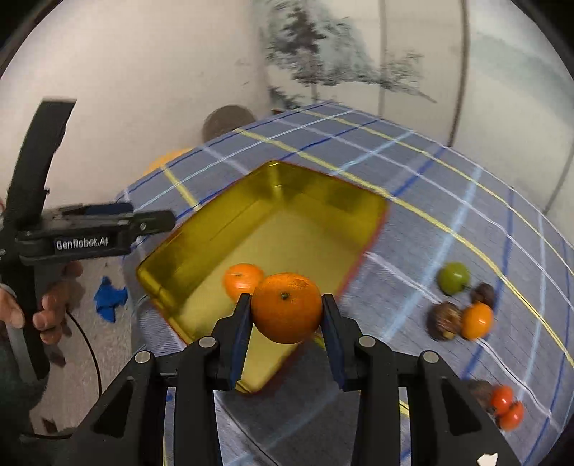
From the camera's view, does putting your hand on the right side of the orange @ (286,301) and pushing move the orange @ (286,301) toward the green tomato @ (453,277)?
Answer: no
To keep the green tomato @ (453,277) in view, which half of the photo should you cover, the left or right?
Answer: left
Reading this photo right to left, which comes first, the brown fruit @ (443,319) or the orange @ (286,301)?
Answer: the brown fruit
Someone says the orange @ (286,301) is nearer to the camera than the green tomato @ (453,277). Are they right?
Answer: yes
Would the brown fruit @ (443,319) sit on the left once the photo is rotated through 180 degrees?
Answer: yes
